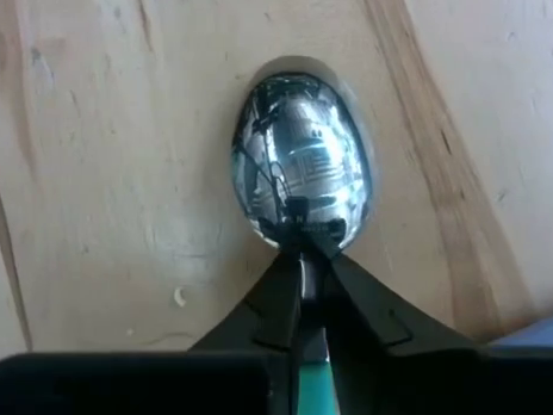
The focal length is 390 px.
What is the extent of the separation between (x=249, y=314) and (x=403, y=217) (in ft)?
0.222

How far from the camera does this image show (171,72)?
11.3 cm

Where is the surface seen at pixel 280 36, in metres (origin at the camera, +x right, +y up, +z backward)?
(0.001, 0.050, -0.114)

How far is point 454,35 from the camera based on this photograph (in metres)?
0.117

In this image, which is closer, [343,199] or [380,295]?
[380,295]

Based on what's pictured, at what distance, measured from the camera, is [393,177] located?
11.8cm

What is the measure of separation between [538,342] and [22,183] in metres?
0.160

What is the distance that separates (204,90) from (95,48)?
3.3cm

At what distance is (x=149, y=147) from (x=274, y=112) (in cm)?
3.8

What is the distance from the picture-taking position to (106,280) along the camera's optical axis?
115mm

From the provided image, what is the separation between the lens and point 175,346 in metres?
0.116

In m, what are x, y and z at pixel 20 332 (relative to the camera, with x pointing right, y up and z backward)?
(-0.075, -0.037, -0.114)

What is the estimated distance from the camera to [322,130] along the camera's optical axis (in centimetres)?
10.5

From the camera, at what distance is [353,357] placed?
0.074 meters

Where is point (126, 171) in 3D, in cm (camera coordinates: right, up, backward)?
(-4.4, 1.1, -11.4)

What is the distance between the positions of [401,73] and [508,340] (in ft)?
0.286

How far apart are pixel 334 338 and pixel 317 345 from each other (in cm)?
1.5

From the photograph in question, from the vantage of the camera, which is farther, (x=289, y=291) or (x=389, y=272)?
(x=389, y=272)

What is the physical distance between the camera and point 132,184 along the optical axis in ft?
0.373

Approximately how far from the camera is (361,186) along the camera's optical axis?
108mm

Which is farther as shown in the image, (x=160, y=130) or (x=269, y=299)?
(x=160, y=130)
